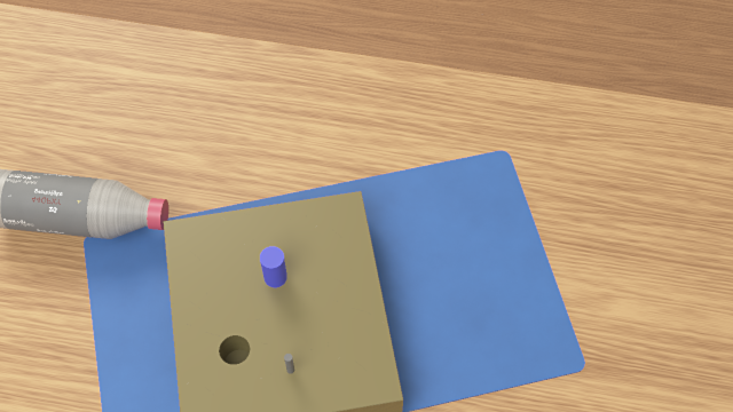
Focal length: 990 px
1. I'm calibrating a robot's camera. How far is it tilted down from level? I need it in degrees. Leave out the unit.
61
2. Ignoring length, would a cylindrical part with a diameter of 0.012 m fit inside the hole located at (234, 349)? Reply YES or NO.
YES
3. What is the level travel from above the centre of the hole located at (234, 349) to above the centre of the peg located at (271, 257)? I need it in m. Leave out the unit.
0.078
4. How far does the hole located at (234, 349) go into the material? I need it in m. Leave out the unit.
0.036
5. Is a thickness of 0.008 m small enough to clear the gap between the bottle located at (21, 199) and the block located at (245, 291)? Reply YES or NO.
NO
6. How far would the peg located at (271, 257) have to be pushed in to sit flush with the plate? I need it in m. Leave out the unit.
0.041
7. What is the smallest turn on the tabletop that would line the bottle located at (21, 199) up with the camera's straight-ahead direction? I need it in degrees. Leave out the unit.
84
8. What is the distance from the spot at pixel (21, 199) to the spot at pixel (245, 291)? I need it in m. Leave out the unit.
0.233
